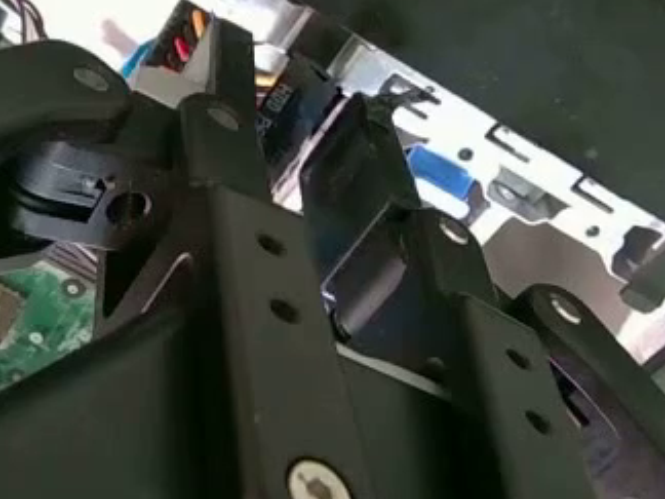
How far is the point at column 364, row 198 from me, looking through this camera? Report lengths in millimeters.
148 millimetres

I need the actual distance from the point at column 364, row 198 to the point at column 561, row 95, not the on-screen one. Report lengths in millimeters.
44 millimetres

What is the Euclidean distance between the point at column 378, row 79 and the point at column 267, row 220? Report lengths in millimeters.
76 millimetres

